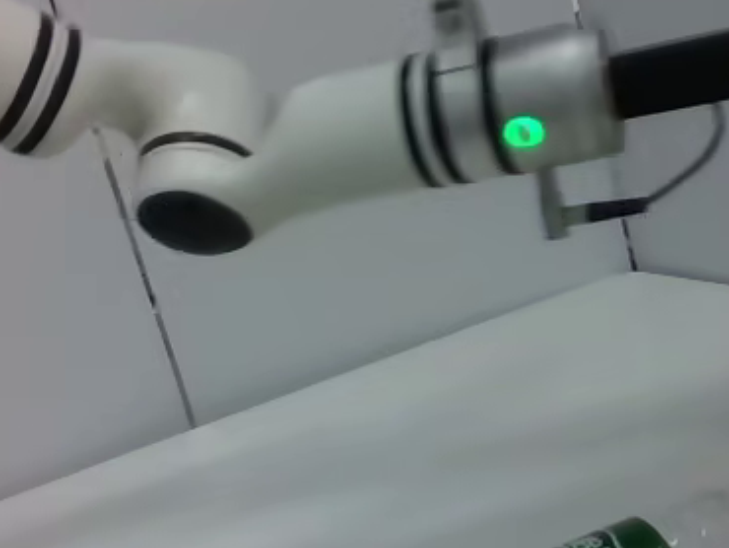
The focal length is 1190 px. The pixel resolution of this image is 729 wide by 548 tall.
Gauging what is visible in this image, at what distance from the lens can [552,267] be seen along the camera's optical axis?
0.998m

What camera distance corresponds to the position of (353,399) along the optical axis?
0.875 metres

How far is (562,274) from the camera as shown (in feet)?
3.294

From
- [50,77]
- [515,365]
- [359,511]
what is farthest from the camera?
[515,365]

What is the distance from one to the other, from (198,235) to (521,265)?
50.2 cm

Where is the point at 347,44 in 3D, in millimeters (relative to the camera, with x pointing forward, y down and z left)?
(912, -173, 12)

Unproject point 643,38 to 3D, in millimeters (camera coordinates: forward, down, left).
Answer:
(892, -177, -209)

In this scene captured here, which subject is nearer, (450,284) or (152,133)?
(152,133)

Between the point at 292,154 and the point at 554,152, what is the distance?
11.0cm

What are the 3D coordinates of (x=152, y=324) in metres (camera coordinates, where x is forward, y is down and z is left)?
(0.894, 0.037, 0.156)

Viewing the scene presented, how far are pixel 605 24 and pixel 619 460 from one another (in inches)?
16.88

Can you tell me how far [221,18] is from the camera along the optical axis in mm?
879

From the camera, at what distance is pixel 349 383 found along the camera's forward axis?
36.10 inches

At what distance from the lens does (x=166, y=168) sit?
0.511m

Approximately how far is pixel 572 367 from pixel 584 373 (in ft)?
0.070

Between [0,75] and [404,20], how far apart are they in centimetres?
46.7

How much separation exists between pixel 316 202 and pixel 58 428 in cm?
43.5

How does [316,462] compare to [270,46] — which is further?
[270,46]

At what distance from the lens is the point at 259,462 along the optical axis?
0.789 m

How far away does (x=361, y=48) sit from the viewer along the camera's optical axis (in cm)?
91.6

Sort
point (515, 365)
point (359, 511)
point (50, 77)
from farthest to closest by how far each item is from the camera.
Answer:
point (515, 365) > point (359, 511) > point (50, 77)

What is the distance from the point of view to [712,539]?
0.410 metres

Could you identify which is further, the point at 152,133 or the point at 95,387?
the point at 95,387
